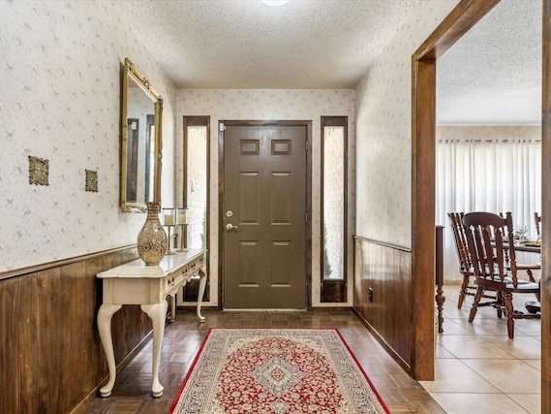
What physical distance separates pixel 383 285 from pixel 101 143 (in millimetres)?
2380

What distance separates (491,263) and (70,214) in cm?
337

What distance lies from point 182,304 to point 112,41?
106 inches

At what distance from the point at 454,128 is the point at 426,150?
12.4 feet

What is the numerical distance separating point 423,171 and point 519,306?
9.42 feet

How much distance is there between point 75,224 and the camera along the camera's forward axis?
1.77 metres

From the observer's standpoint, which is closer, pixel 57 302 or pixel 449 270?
pixel 57 302

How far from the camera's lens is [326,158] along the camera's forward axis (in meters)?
3.95

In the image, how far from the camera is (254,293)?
385 centimetres

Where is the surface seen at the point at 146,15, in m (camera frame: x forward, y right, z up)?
(2.44, -0.93, 1.38)

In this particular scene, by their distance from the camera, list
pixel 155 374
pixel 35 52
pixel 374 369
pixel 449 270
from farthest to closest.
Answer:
pixel 449 270 → pixel 374 369 → pixel 155 374 → pixel 35 52

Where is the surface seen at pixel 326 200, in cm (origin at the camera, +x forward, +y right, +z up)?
(394, 58, 8)

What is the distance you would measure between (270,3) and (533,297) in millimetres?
4758

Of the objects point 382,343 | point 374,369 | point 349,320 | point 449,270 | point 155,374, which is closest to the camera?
point 155,374

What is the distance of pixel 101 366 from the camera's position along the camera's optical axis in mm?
2055

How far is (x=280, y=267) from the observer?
3.88m

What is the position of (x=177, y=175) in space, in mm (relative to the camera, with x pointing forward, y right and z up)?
(3838, -1110, 351)

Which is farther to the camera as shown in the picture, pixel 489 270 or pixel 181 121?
pixel 181 121

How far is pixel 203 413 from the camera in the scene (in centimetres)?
182

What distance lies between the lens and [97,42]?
78.9 inches

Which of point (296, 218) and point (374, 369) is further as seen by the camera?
point (296, 218)

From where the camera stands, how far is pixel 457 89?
13.2 feet

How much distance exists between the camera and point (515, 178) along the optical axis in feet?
17.5
